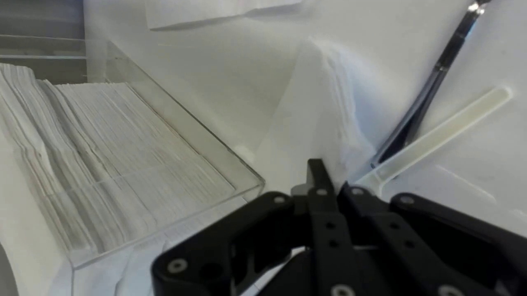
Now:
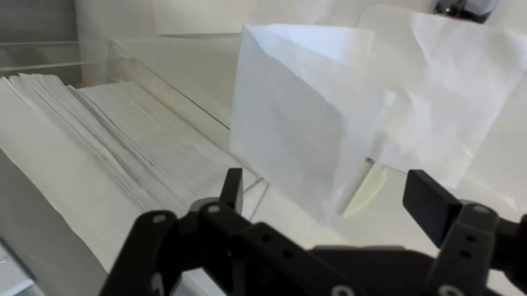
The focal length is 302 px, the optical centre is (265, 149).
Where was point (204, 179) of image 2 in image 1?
[167, 191]
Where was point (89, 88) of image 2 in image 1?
[70, 85]
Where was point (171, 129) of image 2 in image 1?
[148, 132]
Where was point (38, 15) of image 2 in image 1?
[42, 15]
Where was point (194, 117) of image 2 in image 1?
[179, 121]
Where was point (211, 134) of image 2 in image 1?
[195, 141]
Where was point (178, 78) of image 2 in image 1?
[166, 77]
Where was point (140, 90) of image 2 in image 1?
[129, 91]
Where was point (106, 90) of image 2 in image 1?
[88, 88]
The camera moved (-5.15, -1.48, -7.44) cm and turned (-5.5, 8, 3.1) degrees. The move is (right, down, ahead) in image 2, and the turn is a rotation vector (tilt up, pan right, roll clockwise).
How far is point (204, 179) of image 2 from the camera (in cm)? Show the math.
Same point in image 1: (167, 191)
Lens distortion: small
Without the rotation = (167, 191) rotated by (5.5, -8, -3.1) degrees = (121, 170)
Parallax in x = 121 - 204 = -83 px
Pixels from centre = 121 - 265 = -144 px
Depth = (focal length · move right - pixels from centre · move ahead) / parallax = (302 · (-5.15) - (-144) · (-7.44)) / (-83) = (-1555.3 - 1071.36) / (-83) = -2626.66 / (-83) = 31.6 cm
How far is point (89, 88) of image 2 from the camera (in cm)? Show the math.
Same point in image 1: (70, 85)
Lens distortion: small
Without the rotation = (70, 85) rotated by (5.5, -8, -3.1) degrees = (-7, 58)
Parallax in x = -7 - 89 = -96 px
Pixels from centre = -7 - 265 = -272 px
Depth = (focal length · move right - pixels from centre · move ahead) / parallax = (302 · (-5.15) - (-272) · (-7.44)) / (-96) = (-1555.3 - 2023.68) / (-96) = -3578.98 / (-96) = 37.3 cm
